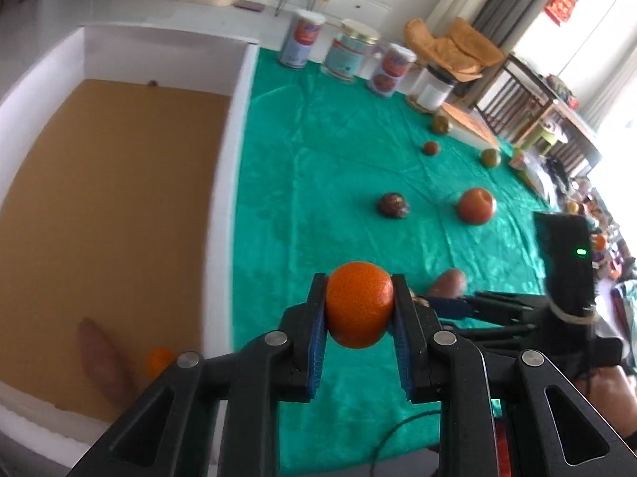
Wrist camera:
Which is the narrower of the two in the real world, the large round orange-red fruit at column 359, row 290 or the small reddish-brown round fruit at column 478, row 204? The large round orange-red fruit.
In relation to the large round orange-red fruit at column 359, row 290, is the small reddish-brown round fruit at column 478, row 204 right or left in the image? Right.
The small reddish-brown round fruit at column 478, row 204 is staying where it is; to get the large round orange-red fruit at column 359, row 290 there, must it go farther from the camera or closer to it? Farther.
If the dark wrinkled fruit at column 390, row 204 is the reference, is the large round orange-red fruit at column 359, row 290 farther from the camera or closer? Closer.
If the large round orange-red fruit at column 359, row 290 were slid to the dark wrinkled fruit at column 390, row 204, which way would it move in the image, down or up? Up.
The small reddish-brown round fruit at column 478, row 204 won't move. To reach it, does the large round orange-red fruit at column 359, row 290 go up or down in the image? Up.
